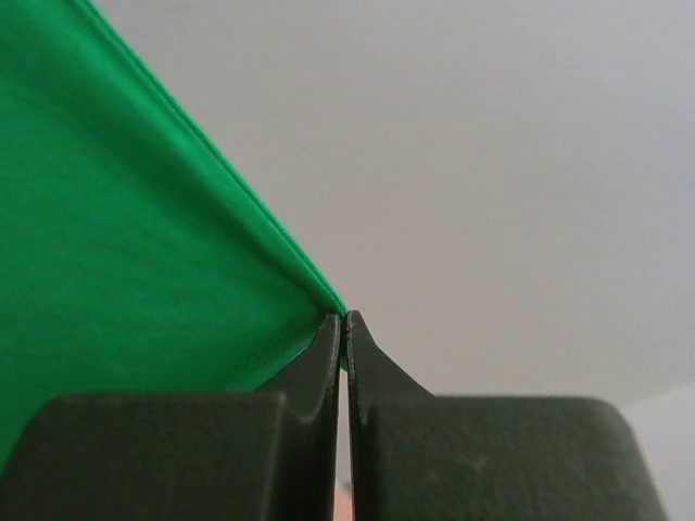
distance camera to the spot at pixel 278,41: 0.51 m.
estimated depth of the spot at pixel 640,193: 0.47 m.
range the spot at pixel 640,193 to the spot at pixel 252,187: 0.47 m.
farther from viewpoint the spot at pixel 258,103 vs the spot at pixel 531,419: The spot at pixel 258,103.
